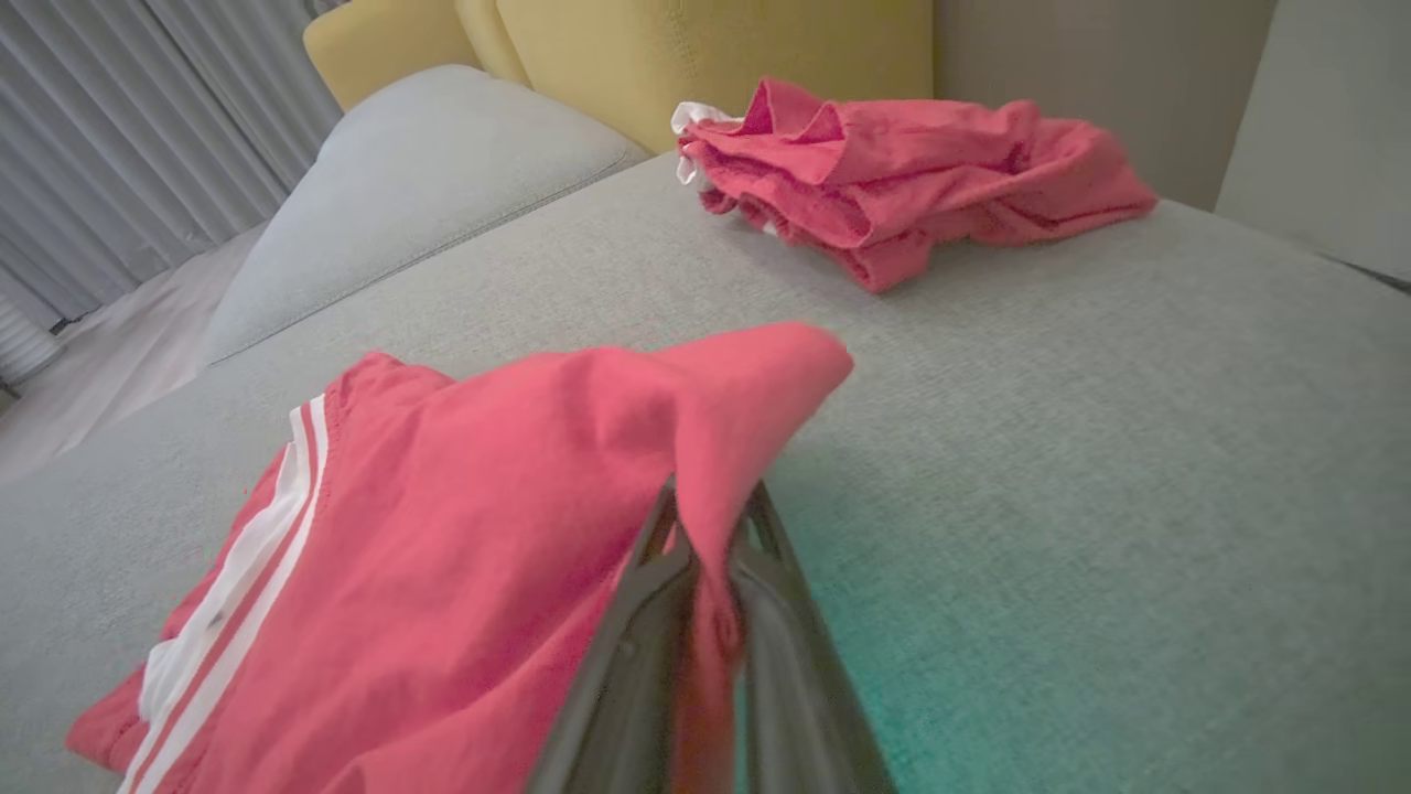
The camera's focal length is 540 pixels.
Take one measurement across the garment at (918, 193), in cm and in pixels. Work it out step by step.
Physical size ≈ 20.5 cm
Edges: (678, 172), (1144, 213)
Size in pixels = sqrt((1144 - 678)^2 + (213 - 172)^2) = 468 px
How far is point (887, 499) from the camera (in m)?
0.16
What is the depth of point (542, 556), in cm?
10.8
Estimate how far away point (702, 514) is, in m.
0.09
